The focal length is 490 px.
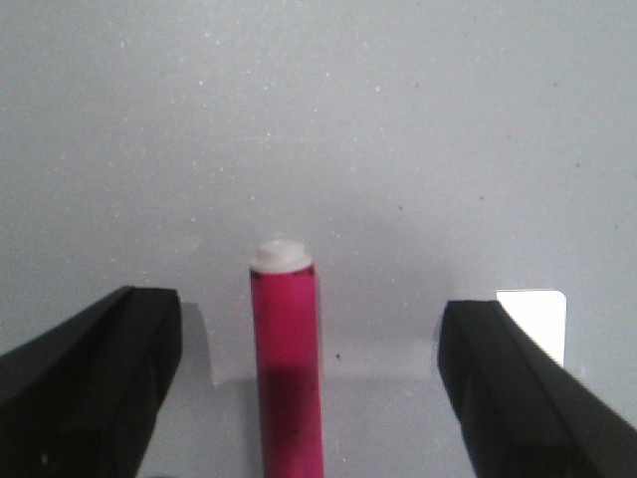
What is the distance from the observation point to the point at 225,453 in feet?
0.442

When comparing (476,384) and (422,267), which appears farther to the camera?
(422,267)

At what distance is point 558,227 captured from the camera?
13.1 centimetres

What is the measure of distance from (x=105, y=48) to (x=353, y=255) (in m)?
0.083

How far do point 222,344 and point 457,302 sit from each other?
0.063m

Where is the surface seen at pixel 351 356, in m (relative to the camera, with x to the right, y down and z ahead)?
(0.009, 0.038, 0.133)

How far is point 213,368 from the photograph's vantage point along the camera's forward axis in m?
0.133

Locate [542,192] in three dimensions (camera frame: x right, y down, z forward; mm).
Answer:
(59, -6, 130)

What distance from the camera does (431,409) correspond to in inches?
5.32

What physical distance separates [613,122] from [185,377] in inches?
5.20

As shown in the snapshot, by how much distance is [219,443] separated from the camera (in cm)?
13.5

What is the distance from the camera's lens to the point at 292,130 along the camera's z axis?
127 millimetres

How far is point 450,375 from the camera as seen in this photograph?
10.1cm

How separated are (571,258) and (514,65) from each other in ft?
0.175

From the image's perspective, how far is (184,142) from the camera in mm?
127

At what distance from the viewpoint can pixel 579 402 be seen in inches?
3.00

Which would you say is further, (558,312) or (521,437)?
(558,312)

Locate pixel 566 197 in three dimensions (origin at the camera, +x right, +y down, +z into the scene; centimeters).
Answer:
(6.6, -0.5, 13.0)

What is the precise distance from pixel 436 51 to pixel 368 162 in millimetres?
33

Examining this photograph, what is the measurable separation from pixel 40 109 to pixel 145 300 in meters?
0.061

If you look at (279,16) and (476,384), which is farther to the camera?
(279,16)
